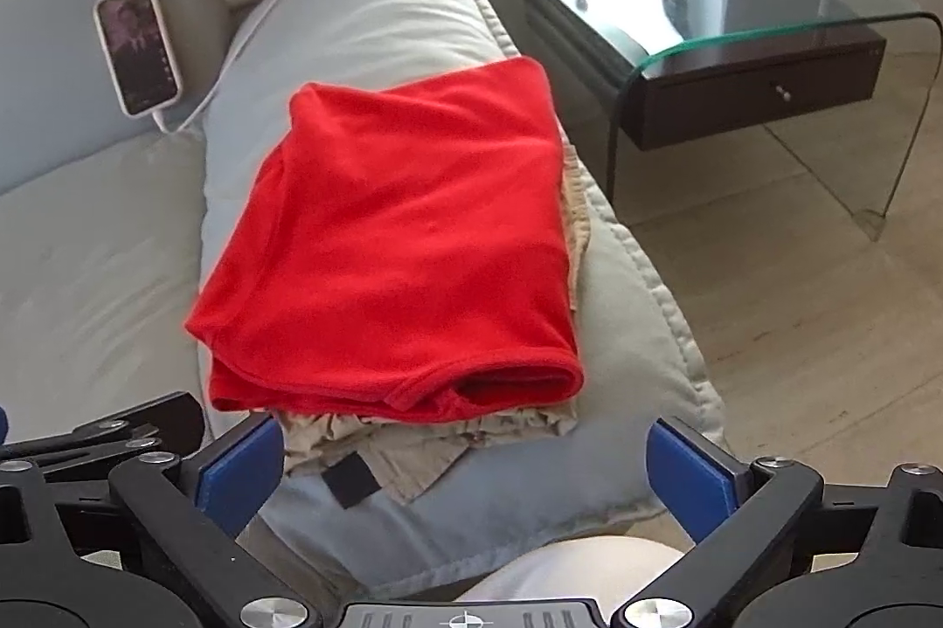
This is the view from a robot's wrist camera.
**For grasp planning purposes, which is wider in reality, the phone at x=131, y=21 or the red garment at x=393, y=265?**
The red garment.

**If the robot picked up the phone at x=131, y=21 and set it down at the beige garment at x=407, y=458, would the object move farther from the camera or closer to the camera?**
Closer.

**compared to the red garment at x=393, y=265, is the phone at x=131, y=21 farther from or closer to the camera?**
Farther.

